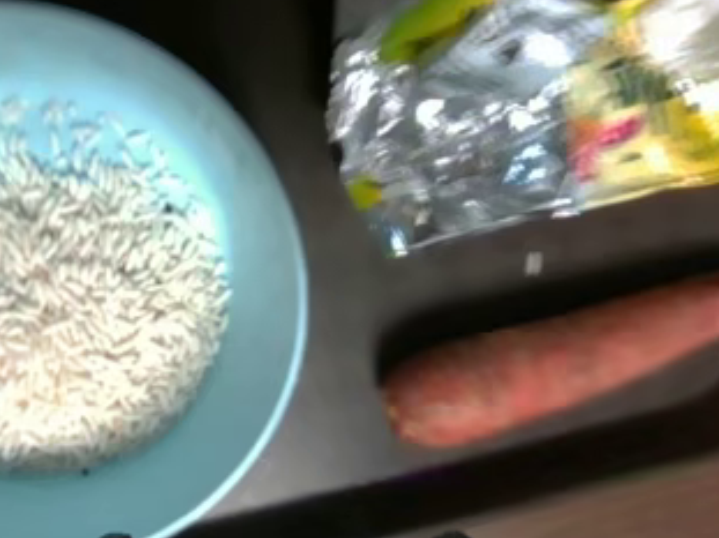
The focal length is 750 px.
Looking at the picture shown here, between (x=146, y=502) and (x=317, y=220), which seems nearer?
(x=146, y=502)

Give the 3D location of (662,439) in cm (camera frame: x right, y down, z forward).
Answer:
(9.2, 5.3, 24.0)

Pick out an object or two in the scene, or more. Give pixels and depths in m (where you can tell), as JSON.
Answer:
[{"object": "green-yellow wrapper", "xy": [546, 109]}, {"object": "carrot", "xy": [583, 352], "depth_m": 0.207}]

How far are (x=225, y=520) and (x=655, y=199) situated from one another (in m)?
0.158

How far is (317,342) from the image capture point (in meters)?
0.213

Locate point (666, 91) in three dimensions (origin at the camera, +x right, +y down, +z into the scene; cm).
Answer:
(8.3, -4.8, 21.7)

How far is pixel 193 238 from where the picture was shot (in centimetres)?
18.6

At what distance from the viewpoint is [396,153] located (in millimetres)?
191

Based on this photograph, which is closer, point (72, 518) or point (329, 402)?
point (72, 518)

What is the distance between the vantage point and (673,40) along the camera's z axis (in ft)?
0.699

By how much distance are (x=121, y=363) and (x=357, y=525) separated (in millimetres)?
84

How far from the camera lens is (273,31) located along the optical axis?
19.4 cm

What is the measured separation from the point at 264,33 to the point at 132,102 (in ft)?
0.139

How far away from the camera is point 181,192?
184 millimetres

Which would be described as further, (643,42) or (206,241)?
(643,42)

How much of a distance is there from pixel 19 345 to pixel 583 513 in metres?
0.184

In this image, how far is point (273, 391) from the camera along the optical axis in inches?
6.59

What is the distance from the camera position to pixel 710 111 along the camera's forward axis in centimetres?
22.2
